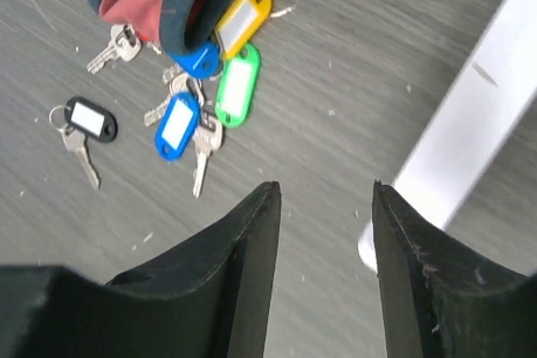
[request] In the image, which direction should the bare silver key at pixel [74, 138] be nudged to increase its distance from the green tag at pixel [242, 68], left or right? Format: JSON
[reply] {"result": "left"}
[request] To group a napkin with the bare silver key at pixel [74, 138], which side of the photo, right or left, should it be placed on? Format: JSON
[reply] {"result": "left"}
[request] Turn the image a quarter turn counterclockwise. Which of the yellow tag at pixel [250, 7] or the bare silver key at pixel [74, 138] would then be further left? Format: JSON
[reply] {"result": "the yellow tag"}
